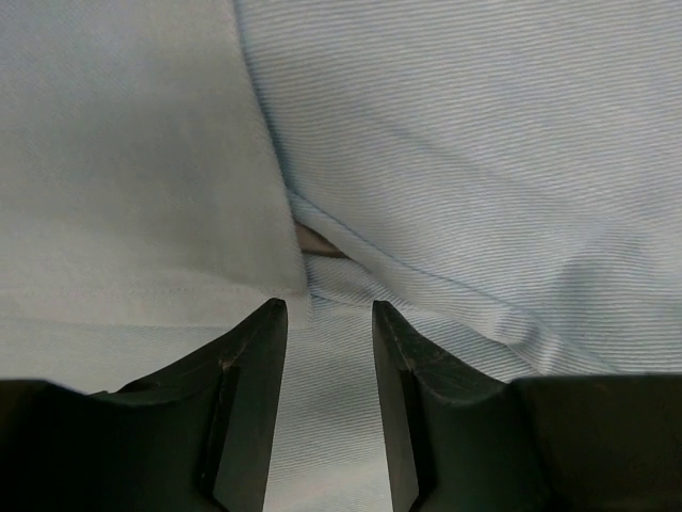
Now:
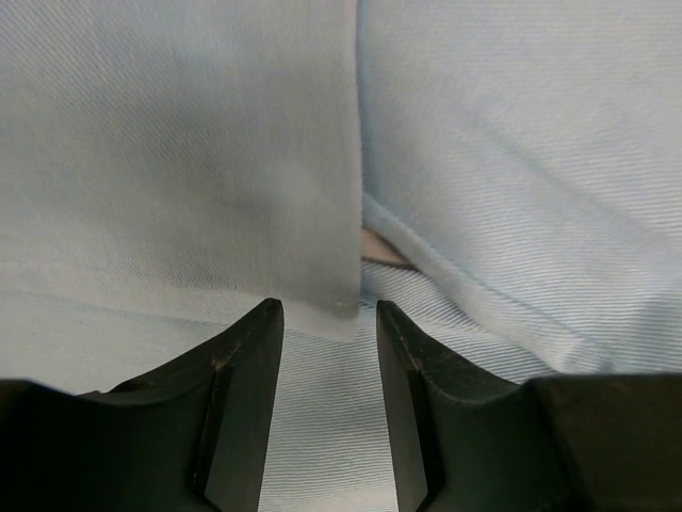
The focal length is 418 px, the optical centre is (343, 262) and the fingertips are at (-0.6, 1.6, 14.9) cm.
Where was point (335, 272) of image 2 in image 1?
[281, 266]
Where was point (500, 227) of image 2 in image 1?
[410, 209]
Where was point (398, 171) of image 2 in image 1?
[306, 166]
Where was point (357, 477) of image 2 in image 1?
[325, 459]
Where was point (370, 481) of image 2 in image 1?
[338, 462]
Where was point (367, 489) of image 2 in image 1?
[336, 470]
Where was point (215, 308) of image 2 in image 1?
[177, 312]
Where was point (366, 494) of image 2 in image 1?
[336, 475]
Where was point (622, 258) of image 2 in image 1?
[533, 226]
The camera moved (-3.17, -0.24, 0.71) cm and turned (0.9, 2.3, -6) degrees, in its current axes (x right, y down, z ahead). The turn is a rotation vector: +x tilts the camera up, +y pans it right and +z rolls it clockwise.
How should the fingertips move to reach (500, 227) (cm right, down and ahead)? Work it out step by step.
Same point in image 1: (410, 209)
Lens distortion: small
Corrected for the turn = (410, 209) rotated by (-0.9, -2.3, 6) degrees = (398, 222)
Disparity in x = 398 - 500 = -102 px
Pixels from centre = 398 - 343 = 55 px
Depth = (focal length * move right - pixels from centre * move ahead) / disparity = (418 * (-3.17) - 55 * 0.71) / (-102) = (-1325.06 - 39.05) / (-102) = -1364.11 / (-102) = 13.4 cm
Right of the camera = (x - centre x) * depth / focal length = (500 - 343) * 13.4 / 418 = 5.0 cm
Down from the camera = (y - centre y) * depth / focal length = (227 - 262) * 13.4 / 418 = -1.1 cm
From the fingertips = (right, down, depth) - fingertips = (5.0, -1.1, 13.4) - (-0.6, 1.6, 14.9) = (5.6, -2.7, -1.5) cm
Would closing now pinch that exact spot? no
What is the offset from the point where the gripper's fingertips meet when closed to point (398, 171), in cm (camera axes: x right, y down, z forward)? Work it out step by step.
Same point in image 1: (306, 166)
Lens distortion: small
Corrected for the turn = (306, 166) rotated by (-0.9, -2.3, 6) degrees = (299, 168)
Disparity in x = 299 - 398 = -99 px
Pixels from centre = 299 - 343 = -44 px
Depth = (focal length * move right - pixels from centre * move ahead) / disparity = (418 * (-3.17) - (-44) * 0.71) / (-99) = (-1325.06 - (-31.24)) / (-99) = -1293.82 / (-99) = 13.1 cm
Right of the camera = (x - centre x) * depth / focal length = (398 - 343) * 13.1 / 418 = 1.7 cm
Down from the camera = (y - centre y) * depth / focal length = (171 - 262) * 13.1 / 418 = -2.9 cm
From the fingertips = (right, down, depth) - fingertips = (1.7, -2.9, 13.1) - (-0.6, 1.6, 14.9) = (2.3, -4.5, -1.8) cm
Would closing now pinch that exact spot? no
